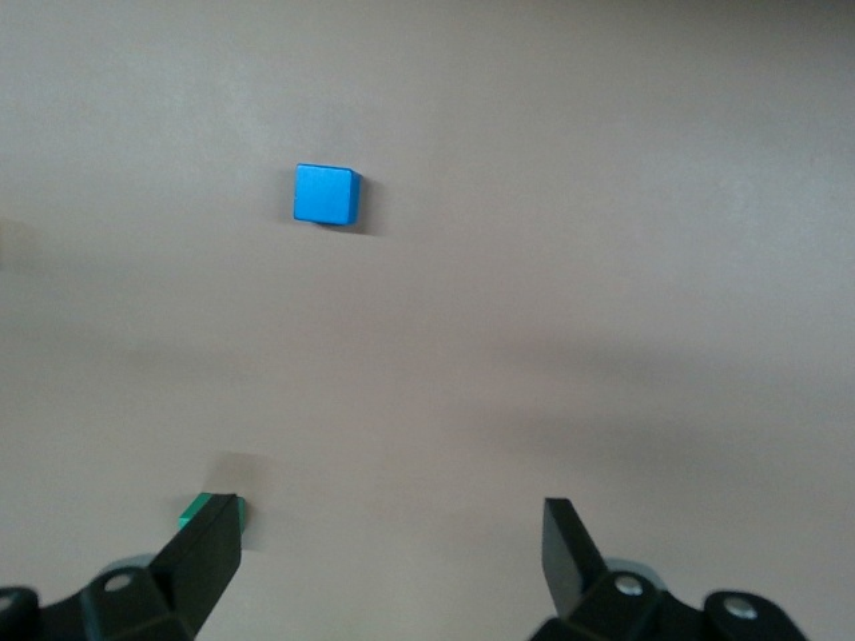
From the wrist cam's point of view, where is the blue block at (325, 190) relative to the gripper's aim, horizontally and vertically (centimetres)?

Left 7.9 cm and up 14.1 cm.

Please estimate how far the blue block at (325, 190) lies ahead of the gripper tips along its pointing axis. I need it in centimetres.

Approximately 30.7 cm.

